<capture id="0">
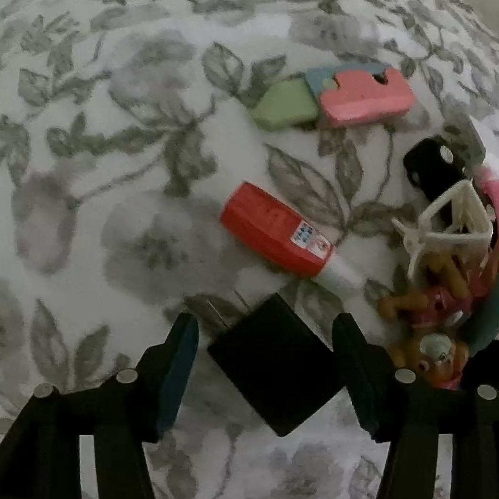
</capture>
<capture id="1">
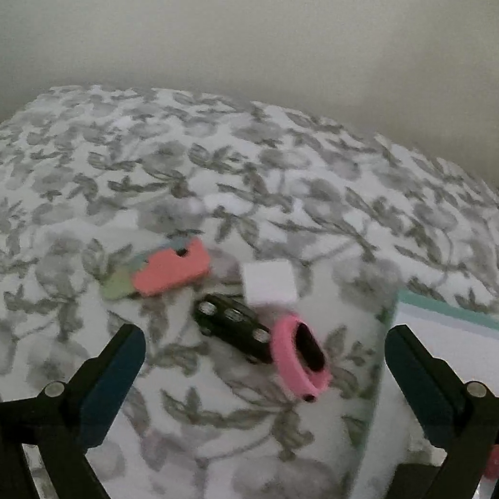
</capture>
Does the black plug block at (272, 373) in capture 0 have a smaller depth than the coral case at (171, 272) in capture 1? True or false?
True
